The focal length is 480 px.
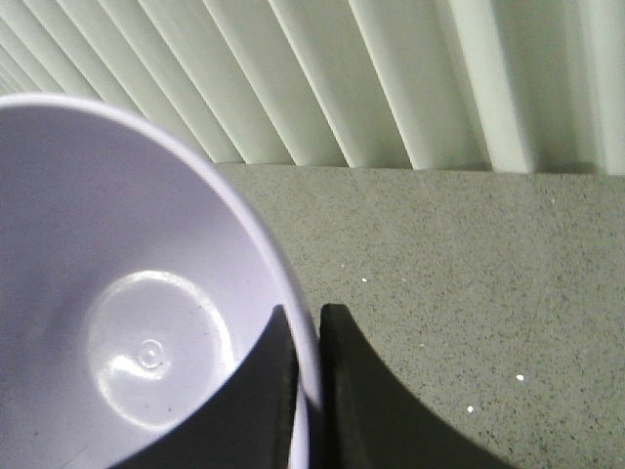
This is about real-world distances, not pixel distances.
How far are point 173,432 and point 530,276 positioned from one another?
0.547 metres

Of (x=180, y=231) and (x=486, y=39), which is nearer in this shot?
(x=180, y=231)

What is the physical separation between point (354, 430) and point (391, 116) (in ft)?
2.437

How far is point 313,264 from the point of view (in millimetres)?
711

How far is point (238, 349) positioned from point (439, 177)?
63.2 centimetres

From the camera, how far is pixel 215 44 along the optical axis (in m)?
0.865

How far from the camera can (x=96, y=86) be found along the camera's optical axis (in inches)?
44.48

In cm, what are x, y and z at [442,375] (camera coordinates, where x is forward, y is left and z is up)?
(49.9, -13.3, -15.9)

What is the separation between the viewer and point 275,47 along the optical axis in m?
0.772

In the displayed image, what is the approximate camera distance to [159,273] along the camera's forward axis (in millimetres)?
171

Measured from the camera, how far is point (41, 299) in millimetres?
176

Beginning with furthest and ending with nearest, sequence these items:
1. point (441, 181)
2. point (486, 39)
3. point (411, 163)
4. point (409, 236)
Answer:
1. point (411, 163)
2. point (441, 181)
3. point (409, 236)
4. point (486, 39)

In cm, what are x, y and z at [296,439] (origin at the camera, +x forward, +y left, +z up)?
(10.6, 0.4, -4.8)

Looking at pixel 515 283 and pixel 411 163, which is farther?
pixel 411 163

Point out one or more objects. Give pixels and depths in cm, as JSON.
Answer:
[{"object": "bowl", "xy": [127, 293], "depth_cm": 17.6}]

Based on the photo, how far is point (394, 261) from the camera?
0.649 meters

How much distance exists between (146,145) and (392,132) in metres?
0.697

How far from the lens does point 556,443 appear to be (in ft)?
1.352
